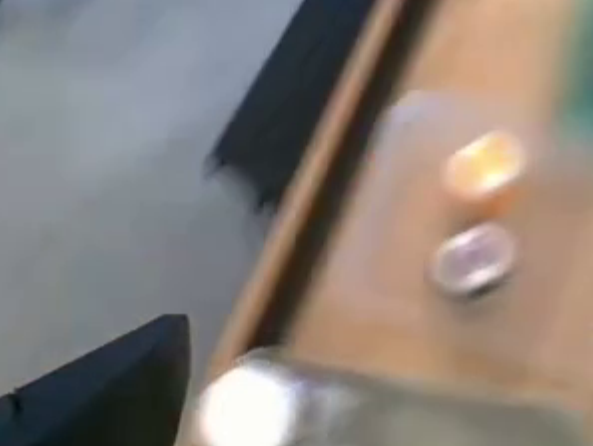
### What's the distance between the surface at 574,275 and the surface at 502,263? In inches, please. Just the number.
4.2

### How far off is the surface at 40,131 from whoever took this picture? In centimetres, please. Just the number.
149.5

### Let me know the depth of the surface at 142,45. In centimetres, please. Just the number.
148.9

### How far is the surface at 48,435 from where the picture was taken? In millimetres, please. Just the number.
67

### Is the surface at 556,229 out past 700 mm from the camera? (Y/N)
N.

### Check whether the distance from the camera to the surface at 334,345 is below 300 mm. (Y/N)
N.

